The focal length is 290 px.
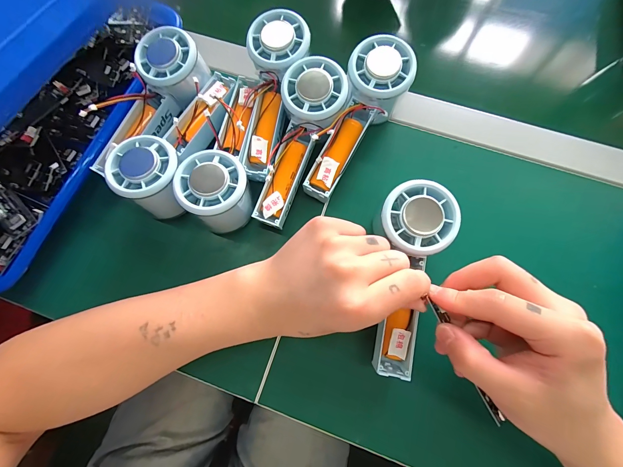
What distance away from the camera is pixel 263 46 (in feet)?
0.837

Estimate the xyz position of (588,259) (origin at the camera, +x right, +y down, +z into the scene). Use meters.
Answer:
(0.283, 0.026, 0.298)

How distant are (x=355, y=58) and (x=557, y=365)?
0.262 m

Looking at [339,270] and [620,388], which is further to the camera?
[620,388]

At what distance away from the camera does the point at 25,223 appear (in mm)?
261

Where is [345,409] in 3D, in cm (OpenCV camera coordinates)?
(2.9, 15.3, 25.2)

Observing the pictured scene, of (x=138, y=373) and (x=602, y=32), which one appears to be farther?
(x=602, y=32)

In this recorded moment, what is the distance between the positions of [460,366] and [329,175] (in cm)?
17.4

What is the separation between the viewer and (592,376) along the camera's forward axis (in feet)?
0.525

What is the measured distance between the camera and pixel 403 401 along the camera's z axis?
0.245 m

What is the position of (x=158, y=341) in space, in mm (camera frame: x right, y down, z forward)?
(-112, 79, 208)

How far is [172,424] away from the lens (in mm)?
383

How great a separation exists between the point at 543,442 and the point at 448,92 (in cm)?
115.2

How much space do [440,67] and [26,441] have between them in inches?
50.19

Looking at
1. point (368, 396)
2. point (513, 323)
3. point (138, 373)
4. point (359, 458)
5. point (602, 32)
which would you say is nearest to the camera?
point (513, 323)

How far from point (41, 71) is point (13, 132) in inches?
3.24

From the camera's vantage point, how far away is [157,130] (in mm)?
276

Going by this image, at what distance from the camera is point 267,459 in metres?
0.386

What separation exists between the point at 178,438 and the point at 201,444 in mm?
38

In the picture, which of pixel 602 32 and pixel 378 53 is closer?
pixel 378 53

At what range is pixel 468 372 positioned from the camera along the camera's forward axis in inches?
6.93

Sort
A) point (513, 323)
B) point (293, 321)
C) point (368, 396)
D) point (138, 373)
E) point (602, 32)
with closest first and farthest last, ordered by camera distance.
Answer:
point (513, 323) → point (293, 321) → point (138, 373) → point (368, 396) → point (602, 32)

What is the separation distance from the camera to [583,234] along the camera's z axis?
30.3 cm
